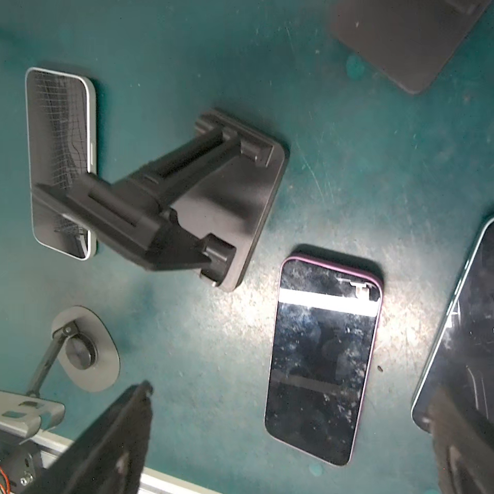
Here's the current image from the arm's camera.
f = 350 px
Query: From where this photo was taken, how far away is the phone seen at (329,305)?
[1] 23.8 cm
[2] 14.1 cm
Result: 1
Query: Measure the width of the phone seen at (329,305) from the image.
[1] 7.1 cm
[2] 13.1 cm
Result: 1
